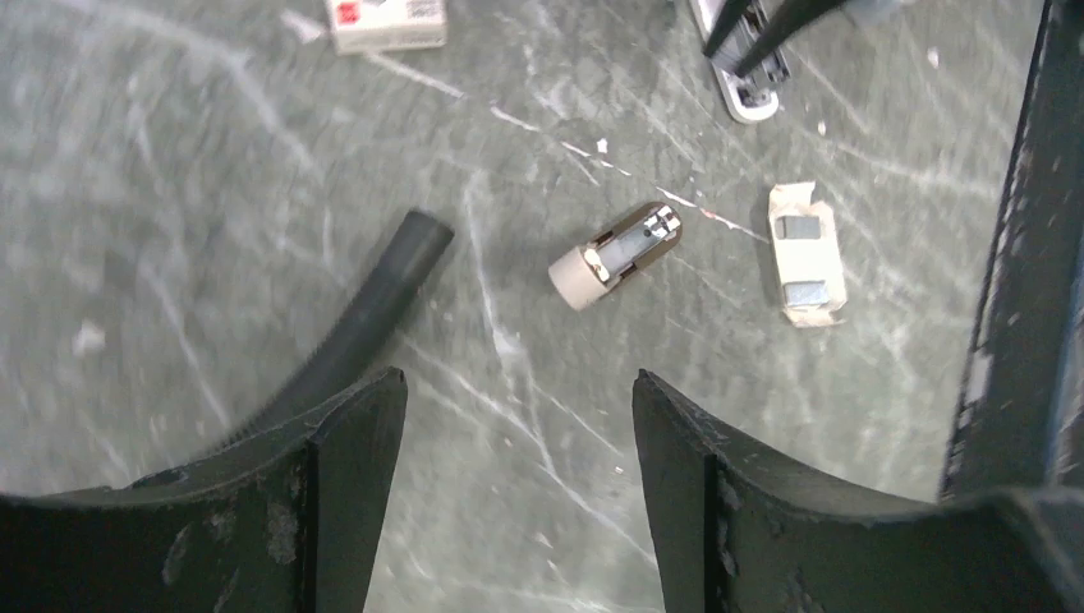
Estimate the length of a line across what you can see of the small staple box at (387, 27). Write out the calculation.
Physical size: about 5.6 cm
Edge pixels: (330, 27), (446, 27)
Apparent size = 446 - 330 = 116 px
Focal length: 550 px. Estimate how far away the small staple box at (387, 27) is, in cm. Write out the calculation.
Depth = focal length * physical size / apparent size = 550 * 5.6 / 116 = 26.6 cm
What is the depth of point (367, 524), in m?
0.12
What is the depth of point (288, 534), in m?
0.08
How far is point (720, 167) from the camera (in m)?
0.32
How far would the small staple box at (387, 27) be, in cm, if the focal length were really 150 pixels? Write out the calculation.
Depth = focal length * physical size / apparent size = 150 * 5.6 / 116 = 7.2 cm
